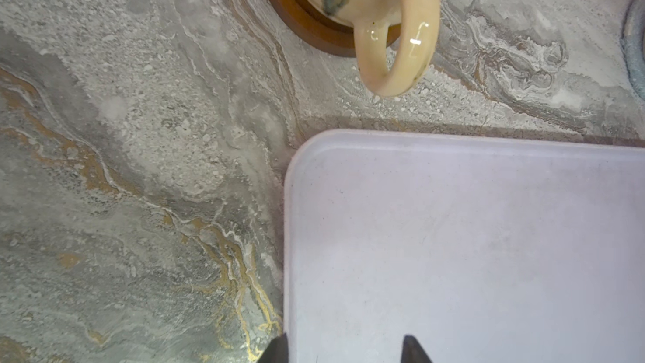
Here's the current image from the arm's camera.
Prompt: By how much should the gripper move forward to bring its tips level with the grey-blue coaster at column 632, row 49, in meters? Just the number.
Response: 0.230

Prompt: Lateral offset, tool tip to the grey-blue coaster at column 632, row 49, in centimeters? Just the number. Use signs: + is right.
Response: 26.5

